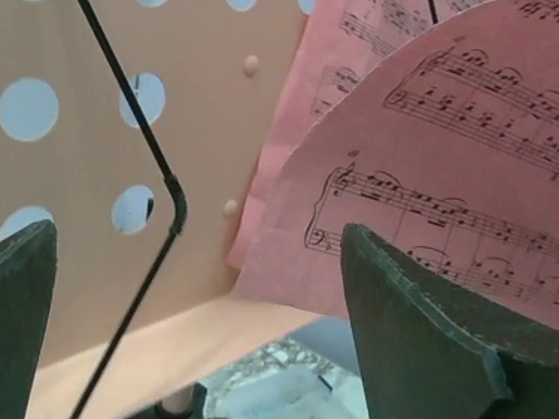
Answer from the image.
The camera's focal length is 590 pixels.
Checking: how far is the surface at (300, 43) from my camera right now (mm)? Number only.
256

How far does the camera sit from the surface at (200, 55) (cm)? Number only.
21.7

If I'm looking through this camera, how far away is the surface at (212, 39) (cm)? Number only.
21.9

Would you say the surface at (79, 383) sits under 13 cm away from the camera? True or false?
false

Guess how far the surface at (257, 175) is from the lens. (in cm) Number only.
26.5

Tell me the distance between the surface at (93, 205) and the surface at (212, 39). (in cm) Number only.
7.7

